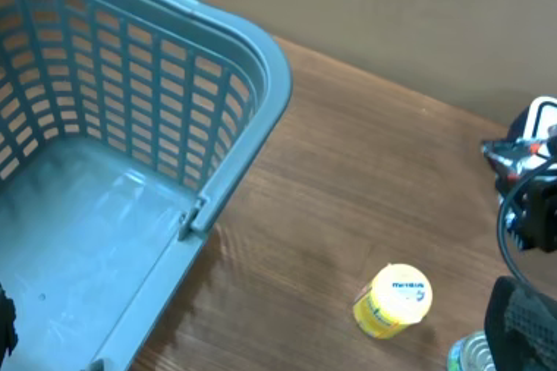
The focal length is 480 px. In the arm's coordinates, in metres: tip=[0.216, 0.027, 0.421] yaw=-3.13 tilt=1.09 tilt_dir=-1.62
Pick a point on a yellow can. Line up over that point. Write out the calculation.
Yellow can: at (393, 301)
Spot straight below the gripper: below the image
Error right in the image ~ 0.183 m
Error up in the image ~ 0.115 m
Image right, in the arm's axes = (cos(yaw), sin(yaw)) = (cos(-3.13), sin(-3.13)) = (-1.000, -0.012)
Image up, in the arm's axes = (-sin(yaw), cos(yaw)) = (0.012, -1.000)
Move = error right * image right + error up * image up = 0.183 * (-1.000, -0.012) + 0.115 * (0.012, -1.000) = (-0.182, -0.117) m
Target = tip + move = (0.216, 0.027) + (-0.182, -0.117) = (0.034, -0.090) m
Length of the move = sqrt((-0.182)**2 + (-0.117)**2) = 0.216 m
Lined up before moving (within 0.02 m)? 0.216 >= 0.02, so no
